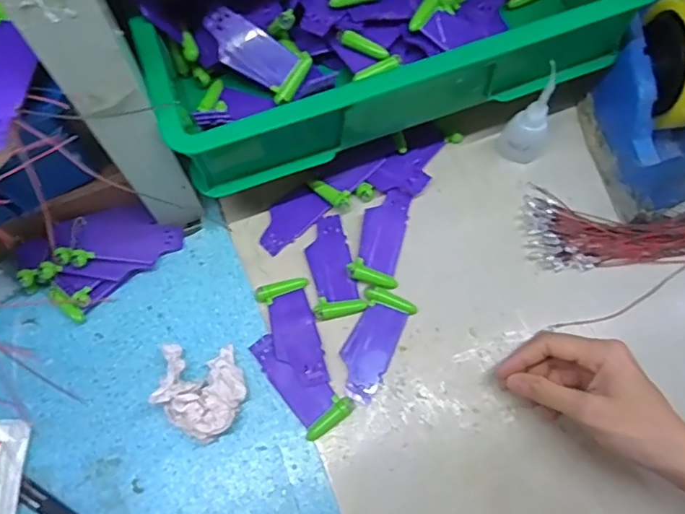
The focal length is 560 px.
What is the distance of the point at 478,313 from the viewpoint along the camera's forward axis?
465 millimetres

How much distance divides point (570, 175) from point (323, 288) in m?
0.248

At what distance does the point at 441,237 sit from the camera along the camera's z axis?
48.9 centimetres

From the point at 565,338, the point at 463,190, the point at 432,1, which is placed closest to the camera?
the point at 565,338

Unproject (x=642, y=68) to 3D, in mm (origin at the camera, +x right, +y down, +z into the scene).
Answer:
(231, -145, 444)

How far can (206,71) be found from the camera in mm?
457

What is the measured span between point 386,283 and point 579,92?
9.71 inches

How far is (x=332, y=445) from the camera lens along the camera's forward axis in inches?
16.68

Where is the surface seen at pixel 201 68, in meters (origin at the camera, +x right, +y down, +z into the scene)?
(-0.117, -0.156, 0.456)

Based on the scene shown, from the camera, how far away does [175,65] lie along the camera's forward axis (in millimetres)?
455

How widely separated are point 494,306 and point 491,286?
1.7cm

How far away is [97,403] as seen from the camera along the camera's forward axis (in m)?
0.437

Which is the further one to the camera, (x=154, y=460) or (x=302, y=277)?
(x=302, y=277)

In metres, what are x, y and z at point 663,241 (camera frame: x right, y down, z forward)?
(0.260, -0.013, 0.468)

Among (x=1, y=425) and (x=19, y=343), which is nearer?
(x=1, y=425)

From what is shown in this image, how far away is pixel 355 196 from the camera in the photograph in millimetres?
495

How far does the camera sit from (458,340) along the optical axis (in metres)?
0.454

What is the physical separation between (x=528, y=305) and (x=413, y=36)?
0.236 m

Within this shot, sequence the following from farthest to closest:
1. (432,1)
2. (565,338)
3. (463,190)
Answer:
(463,190), (432,1), (565,338)

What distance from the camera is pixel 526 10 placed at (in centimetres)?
49.1

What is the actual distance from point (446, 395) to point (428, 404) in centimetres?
1.6

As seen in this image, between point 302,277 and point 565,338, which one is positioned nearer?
point 565,338

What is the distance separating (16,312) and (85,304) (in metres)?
0.066
